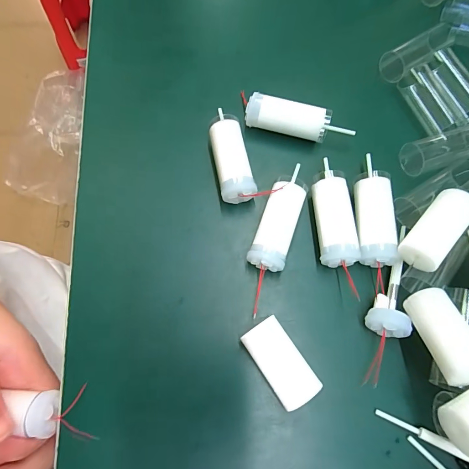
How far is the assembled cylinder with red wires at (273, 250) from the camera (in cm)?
18.9
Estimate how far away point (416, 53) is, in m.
0.231
